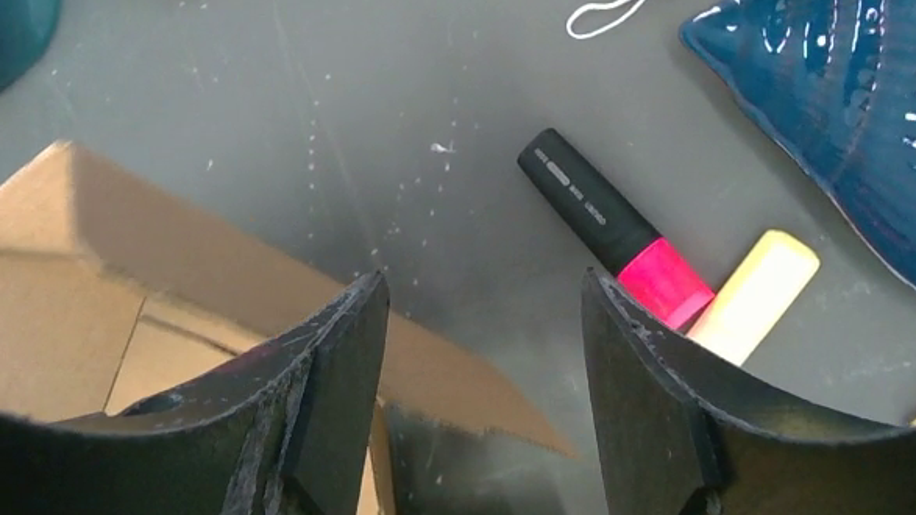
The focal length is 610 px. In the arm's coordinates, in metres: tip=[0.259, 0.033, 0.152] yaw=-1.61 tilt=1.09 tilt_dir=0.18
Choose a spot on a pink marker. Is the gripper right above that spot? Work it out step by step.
Pink marker: at (629, 247)
Going straight down, the gripper lands at: (609, 297)
Gap right in the image ≈ 0.013 m
Gap up in the image ≈ 0.021 m
Image right, in the arm's axes = (cos(yaw), sin(yaw)) = (cos(-1.61), sin(-1.61)) = (-0.039, -0.999)
Image up, in the arm's axes = (-sin(yaw), cos(yaw)) = (0.999, -0.039)
Move = gap right * image right + gap up * image up = 0.013 * (-0.039, -0.999) + 0.021 * (0.999, -0.039) = (0.020, -0.014) m
Goal = tip + move = (0.259, 0.033) + (0.020, -0.014) = (0.279, 0.019) m
Distance to move = sqrt(0.020^2 + (-0.014)^2) = 0.024 m
Lined up (within 0.02 m)? 0.024 >= 0.02, so no
